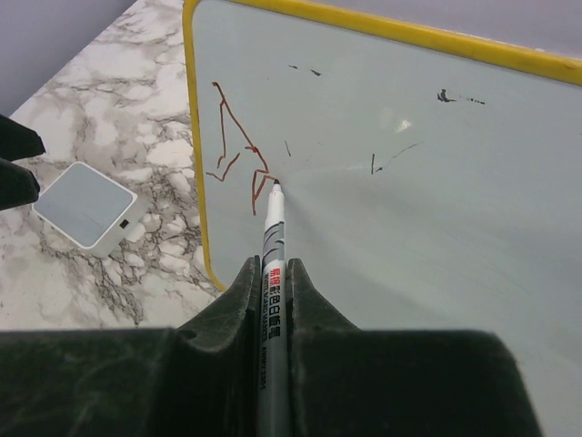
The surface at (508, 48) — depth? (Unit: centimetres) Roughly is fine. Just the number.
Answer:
11
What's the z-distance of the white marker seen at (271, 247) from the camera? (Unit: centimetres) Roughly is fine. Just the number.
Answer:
15
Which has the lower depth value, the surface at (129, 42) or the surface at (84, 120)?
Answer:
surface at (84, 120)
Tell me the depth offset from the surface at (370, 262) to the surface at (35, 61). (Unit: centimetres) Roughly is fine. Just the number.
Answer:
33
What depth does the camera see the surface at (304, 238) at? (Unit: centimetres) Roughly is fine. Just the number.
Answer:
20
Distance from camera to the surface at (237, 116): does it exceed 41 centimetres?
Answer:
No.
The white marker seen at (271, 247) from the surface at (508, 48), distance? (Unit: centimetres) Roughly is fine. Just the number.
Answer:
10
